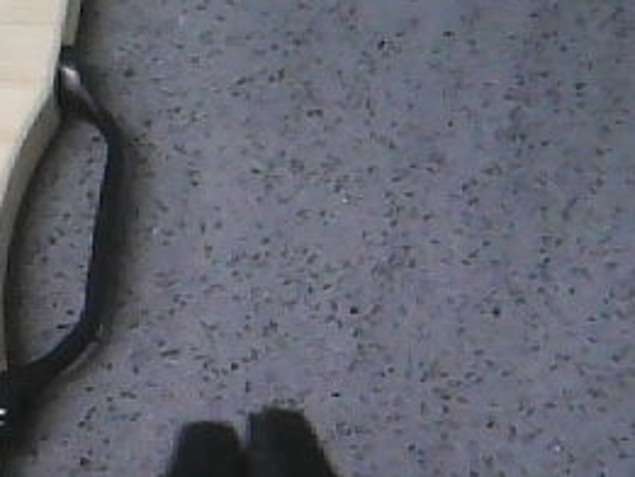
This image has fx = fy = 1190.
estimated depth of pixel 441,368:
29 centimetres
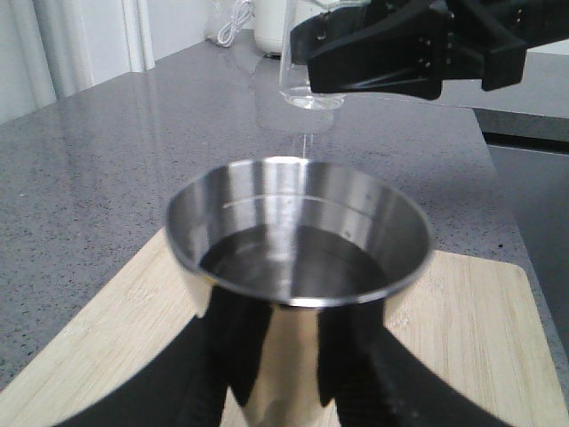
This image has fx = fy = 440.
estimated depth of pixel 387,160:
54 centimetres
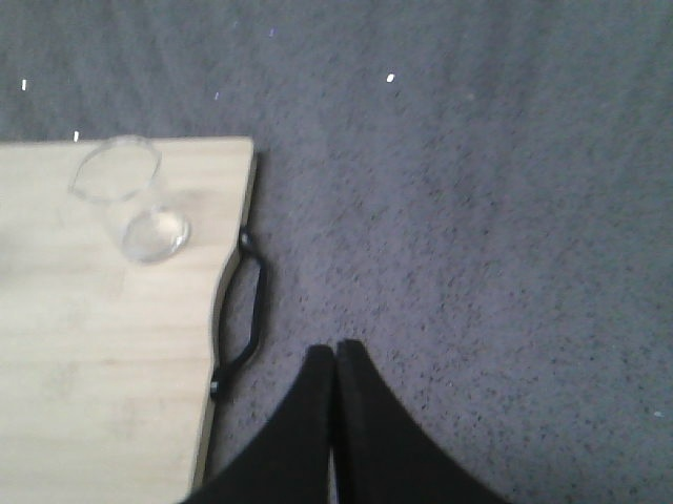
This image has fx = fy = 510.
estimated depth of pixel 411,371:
29 centimetres
